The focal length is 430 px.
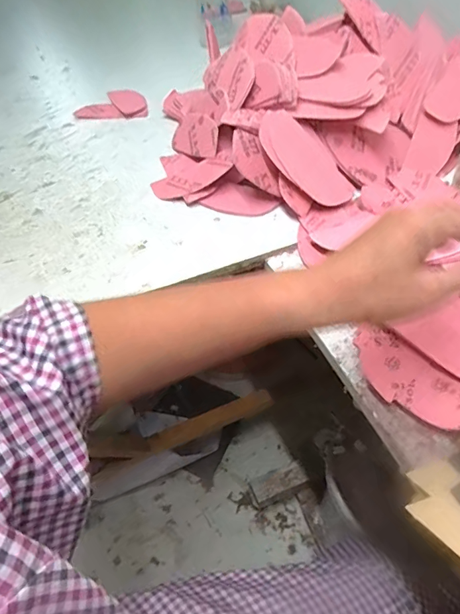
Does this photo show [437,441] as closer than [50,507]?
No

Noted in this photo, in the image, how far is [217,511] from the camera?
1.008m

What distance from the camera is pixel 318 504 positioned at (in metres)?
0.935

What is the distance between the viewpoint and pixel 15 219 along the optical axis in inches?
23.43

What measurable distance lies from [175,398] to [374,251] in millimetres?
997

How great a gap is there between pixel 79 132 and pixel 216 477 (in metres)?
0.825

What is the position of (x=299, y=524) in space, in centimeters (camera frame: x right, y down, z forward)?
(15.6, 49.2, 98.1)

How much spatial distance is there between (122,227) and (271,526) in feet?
2.547

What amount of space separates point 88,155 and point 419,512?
26.81 inches

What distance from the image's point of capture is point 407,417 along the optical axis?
1.217 feet

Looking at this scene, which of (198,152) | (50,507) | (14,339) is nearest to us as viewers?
(50,507)

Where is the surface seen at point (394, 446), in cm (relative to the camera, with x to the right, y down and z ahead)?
(13.7, 11.6, 36.2)

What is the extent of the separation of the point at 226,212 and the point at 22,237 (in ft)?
0.886

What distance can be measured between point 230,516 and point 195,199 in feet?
2.481

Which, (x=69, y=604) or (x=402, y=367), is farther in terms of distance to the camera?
(x=402, y=367)

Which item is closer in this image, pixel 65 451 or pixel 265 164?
pixel 65 451

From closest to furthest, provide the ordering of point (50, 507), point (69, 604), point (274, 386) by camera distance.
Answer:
1. point (69, 604)
2. point (50, 507)
3. point (274, 386)

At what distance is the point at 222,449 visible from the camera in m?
1.118

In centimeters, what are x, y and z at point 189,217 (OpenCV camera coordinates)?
(-5.4, -11.9, 57.4)

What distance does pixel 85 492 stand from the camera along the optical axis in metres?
0.276

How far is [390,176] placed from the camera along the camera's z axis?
57.7 cm

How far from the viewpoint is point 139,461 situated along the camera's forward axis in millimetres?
907

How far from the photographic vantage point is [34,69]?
3.143ft
